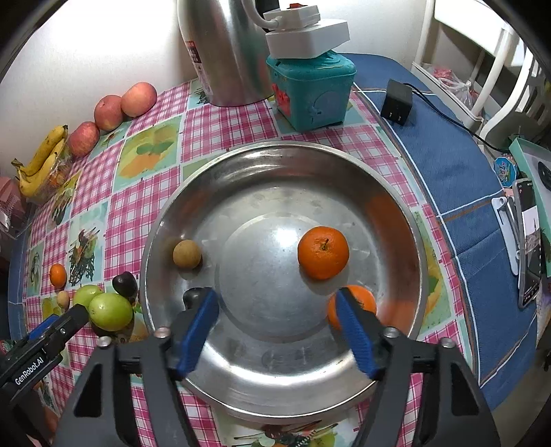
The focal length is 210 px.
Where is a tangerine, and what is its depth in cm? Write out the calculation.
Position in the image: (324, 253)
Endpoints: (323, 226), (323, 279)
Span in the image = 279 − 226 = 53 px
Actual span ≈ 4.0 cm
Distance from the camera = focal length × actual span ÷ span in the image = 210 × 4.0 ÷ 53 = 15.8 cm
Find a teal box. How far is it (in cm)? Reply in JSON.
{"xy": [310, 89], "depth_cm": 16.5}
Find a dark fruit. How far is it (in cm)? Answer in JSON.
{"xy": [125, 284], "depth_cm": 16.8}
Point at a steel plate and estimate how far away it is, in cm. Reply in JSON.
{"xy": [272, 362], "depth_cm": 15.2}
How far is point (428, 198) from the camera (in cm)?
18.3
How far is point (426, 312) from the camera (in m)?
0.147
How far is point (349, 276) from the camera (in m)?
0.168
